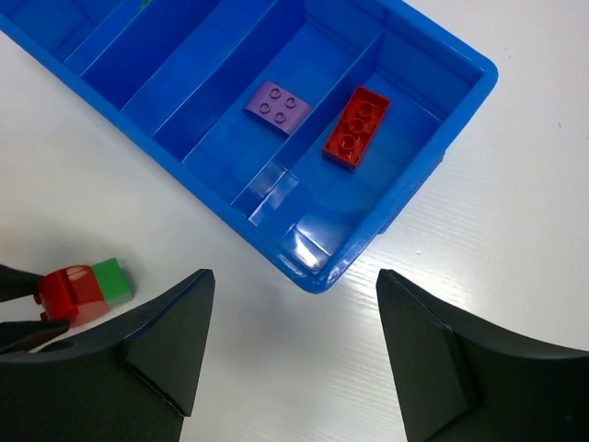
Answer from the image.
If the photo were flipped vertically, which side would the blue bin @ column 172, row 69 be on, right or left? left
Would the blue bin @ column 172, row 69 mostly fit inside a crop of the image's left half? yes
